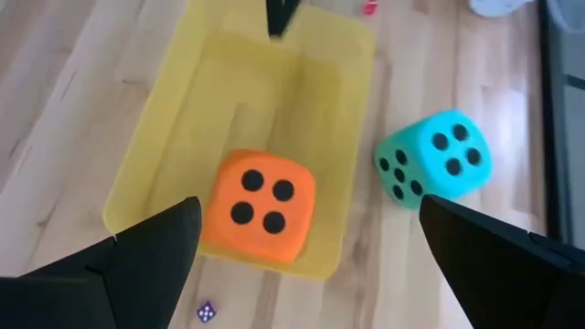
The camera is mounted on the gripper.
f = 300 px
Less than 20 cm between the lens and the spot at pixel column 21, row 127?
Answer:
no
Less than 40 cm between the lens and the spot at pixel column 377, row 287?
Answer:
yes
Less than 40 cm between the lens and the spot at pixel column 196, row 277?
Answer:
yes
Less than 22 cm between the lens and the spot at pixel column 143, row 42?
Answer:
no
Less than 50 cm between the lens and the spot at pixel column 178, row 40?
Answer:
yes
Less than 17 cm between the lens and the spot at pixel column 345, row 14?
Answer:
no
